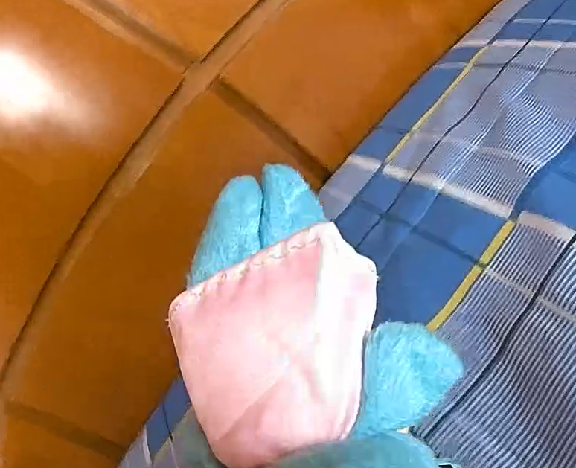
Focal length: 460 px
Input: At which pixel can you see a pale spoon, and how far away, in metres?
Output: Not in the image
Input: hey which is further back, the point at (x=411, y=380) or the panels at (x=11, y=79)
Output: The panels at (x=11, y=79)
